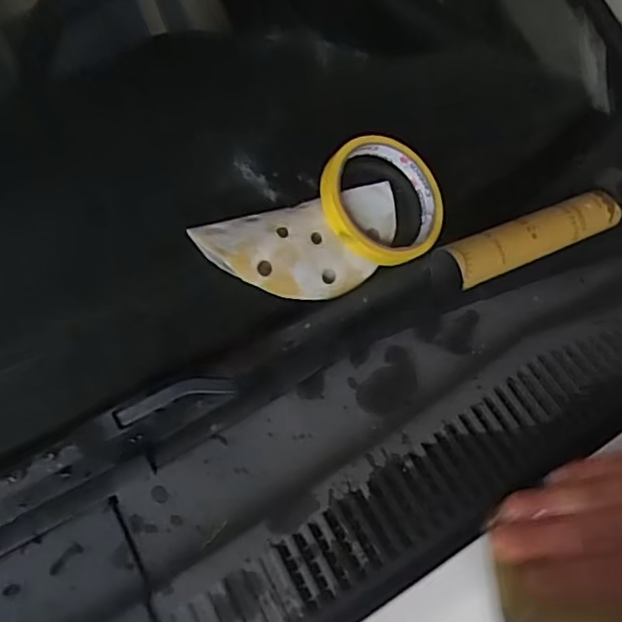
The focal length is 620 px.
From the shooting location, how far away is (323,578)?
33.2 centimetres

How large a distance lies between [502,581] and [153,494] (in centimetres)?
19.7

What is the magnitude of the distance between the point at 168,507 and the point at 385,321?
17.6 cm

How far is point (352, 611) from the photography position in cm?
32.3

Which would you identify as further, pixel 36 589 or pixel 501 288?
pixel 501 288

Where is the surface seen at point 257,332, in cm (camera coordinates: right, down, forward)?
(-3.4, 1.4, 40.1)

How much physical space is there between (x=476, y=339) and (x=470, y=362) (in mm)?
19

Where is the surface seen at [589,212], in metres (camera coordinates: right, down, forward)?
(0.199, -0.071, 0.431)

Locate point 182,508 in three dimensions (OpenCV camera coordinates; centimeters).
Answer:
(-7.3, 11.2, 36.0)

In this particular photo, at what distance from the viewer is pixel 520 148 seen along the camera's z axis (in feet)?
1.717

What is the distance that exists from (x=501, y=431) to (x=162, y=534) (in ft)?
0.676

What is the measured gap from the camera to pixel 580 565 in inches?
12.19

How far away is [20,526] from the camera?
35.7cm

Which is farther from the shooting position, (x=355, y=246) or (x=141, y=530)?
(x=355, y=246)

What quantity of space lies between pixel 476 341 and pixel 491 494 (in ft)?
0.350

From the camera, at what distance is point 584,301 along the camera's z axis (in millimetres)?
432

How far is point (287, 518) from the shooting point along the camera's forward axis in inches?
13.58

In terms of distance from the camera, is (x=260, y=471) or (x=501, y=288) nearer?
(x=260, y=471)

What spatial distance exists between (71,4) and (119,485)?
1.032 meters

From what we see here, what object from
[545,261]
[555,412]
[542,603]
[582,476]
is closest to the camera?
[542,603]

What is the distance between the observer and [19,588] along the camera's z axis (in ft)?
1.114

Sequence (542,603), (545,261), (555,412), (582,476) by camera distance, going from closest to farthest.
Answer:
(542,603), (582,476), (555,412), (545,261)

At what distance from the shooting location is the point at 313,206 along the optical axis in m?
0.416
